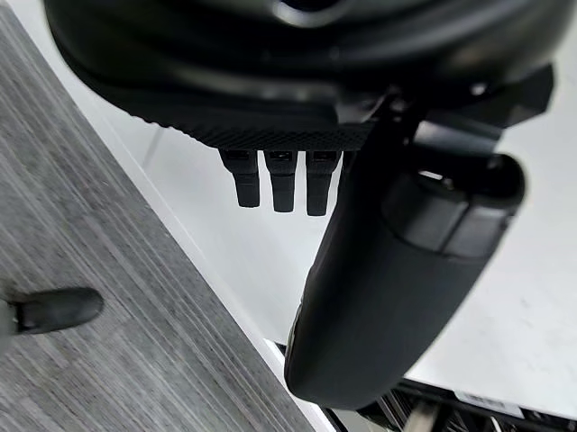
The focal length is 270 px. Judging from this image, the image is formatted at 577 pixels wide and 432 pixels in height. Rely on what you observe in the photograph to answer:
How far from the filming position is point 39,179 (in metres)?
0.48

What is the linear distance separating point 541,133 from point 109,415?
2.289 ft

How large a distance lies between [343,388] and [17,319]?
0.61 metres

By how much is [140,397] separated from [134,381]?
3.3 centimetres

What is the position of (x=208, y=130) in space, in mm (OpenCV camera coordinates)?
(-22, -24, 65)

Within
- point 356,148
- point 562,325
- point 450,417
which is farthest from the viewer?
point 450,417

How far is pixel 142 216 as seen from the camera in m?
0.57

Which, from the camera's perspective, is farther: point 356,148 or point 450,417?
point 450,417

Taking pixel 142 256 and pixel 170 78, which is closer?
pixel 170 78

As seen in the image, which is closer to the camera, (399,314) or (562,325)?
(399,314)

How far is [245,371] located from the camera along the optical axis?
0.64m

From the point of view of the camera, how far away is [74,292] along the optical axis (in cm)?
48.4

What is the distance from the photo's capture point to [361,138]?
63 mm

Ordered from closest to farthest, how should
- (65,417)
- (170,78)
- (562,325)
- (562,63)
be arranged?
(170,78)
(562,63)
(562,325)
(65,417)

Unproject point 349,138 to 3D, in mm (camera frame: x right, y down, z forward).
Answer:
(11, -22, 64)

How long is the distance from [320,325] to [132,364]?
61.7 cm

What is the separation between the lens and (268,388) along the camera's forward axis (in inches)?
26.03

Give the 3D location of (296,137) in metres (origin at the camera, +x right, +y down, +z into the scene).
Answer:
(-0.001, -0.023, 0.068)

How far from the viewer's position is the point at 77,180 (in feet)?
1.69

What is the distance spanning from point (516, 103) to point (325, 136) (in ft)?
0.12

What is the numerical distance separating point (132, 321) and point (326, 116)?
62.0 cm

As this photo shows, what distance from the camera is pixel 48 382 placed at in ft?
1.45

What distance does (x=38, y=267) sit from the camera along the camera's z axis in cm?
46.1
